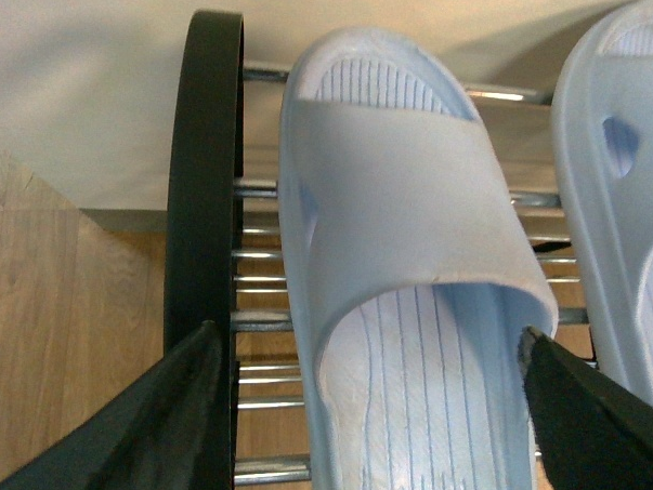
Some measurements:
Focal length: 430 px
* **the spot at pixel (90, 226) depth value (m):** 0.64
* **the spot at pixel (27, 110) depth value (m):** 0.31
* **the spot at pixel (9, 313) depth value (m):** 0.60
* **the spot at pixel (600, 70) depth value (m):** 0.20
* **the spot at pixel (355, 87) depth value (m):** 0.18
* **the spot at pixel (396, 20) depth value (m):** 0.22
